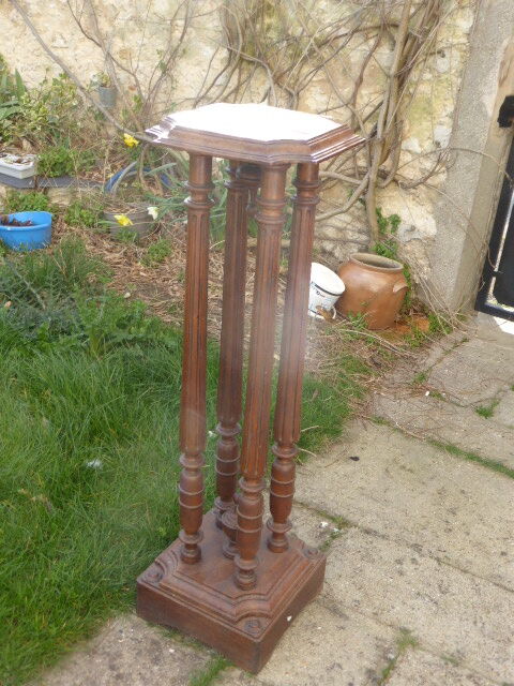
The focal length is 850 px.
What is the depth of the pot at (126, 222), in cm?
426.8
